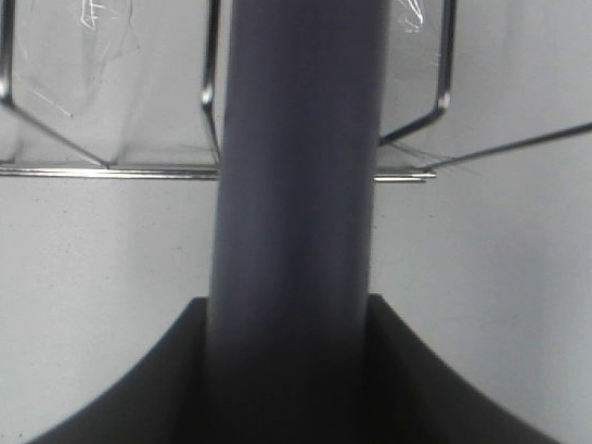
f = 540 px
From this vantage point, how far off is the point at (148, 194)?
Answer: 20.7 centimeters
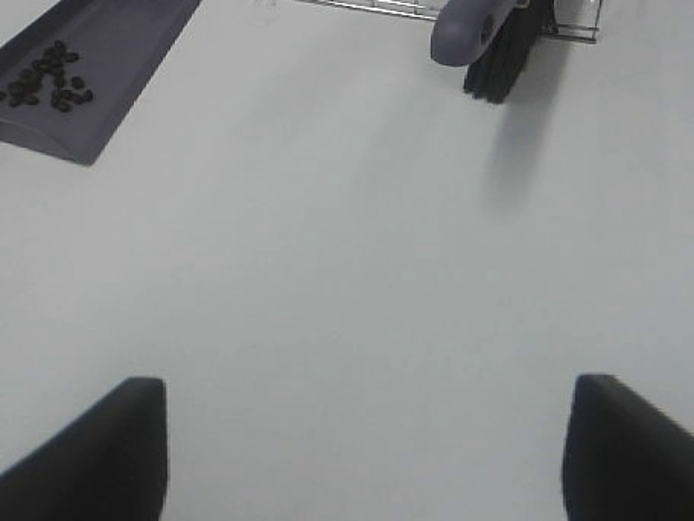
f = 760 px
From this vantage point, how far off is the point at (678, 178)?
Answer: 50.1 centimeters
